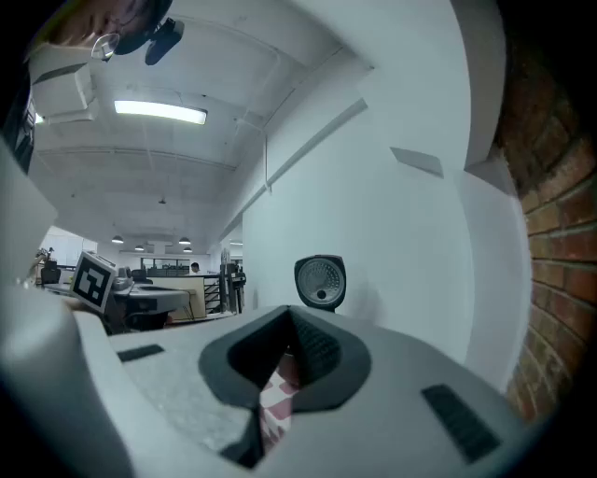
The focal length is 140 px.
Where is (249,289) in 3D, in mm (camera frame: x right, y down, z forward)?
(-631, 772, 2001)

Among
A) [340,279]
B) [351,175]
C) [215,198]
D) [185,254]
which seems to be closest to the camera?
[340,279]

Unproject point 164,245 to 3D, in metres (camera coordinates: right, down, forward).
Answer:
(-5.659, 0.288, 5.019)

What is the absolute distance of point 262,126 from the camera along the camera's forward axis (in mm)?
1763

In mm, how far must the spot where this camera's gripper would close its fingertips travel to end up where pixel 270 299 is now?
1521

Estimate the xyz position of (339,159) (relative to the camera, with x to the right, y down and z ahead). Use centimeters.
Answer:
(32.3, -54.0, 85.5)

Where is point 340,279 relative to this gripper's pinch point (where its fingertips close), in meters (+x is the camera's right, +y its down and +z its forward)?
(0.243, 0.143, 0.531)

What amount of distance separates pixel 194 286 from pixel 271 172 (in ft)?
9.128

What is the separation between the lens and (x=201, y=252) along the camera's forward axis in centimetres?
567.9

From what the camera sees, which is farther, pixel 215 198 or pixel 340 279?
pixel 215 198

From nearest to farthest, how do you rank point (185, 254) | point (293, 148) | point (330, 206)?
point (330, 206) < point (293, 148) < point (185, 254)

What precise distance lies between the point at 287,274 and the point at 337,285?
65.6cm

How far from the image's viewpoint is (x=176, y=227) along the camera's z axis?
4762 mm

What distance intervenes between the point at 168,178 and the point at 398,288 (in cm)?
447.4

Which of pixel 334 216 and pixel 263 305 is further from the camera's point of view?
pixel 263 305

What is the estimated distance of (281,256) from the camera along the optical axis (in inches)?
53.09

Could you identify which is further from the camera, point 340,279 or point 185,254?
point 185,254

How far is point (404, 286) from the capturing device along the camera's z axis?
52.3 cm

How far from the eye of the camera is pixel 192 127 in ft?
5.424

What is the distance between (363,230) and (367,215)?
8.5 cm

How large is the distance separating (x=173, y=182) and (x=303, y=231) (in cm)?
385.6

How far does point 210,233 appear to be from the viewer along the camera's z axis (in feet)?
17.020

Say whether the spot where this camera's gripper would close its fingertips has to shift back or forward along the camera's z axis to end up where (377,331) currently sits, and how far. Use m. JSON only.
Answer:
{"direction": "back", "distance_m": 0.043}

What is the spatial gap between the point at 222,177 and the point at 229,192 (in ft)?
1.764

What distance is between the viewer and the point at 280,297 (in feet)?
4.322

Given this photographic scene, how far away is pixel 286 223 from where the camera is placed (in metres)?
1.300

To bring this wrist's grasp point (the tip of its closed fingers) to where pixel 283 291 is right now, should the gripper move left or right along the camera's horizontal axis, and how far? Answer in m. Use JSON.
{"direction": "left", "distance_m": 0.073}
